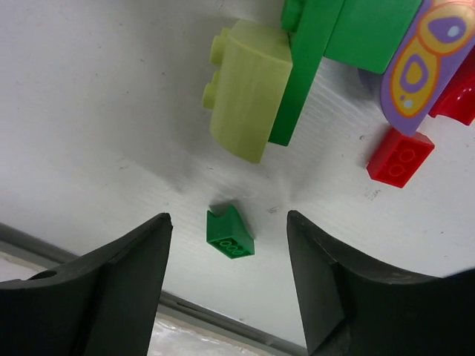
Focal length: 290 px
For a person standing opposite the camera and facing it, which side of the green brick at pixel (x=228, y=235) is the red lego at pixel (x=401, y=153) on from their point of view, right or left?
Left

If a portrait-mode effect kept the foreground crisp and blurred the background, which of the green brick at pixel (x=228, y=235) or the pale yellow-green lego at pixel (x=243, y=94) would end up sharper?
The pale yellow-green lego

In a sideways sweep starting at the far left edge of the camera view, does the gripper line up with the red lego at pixel (x=401, y=153) after or before its current spot?
After

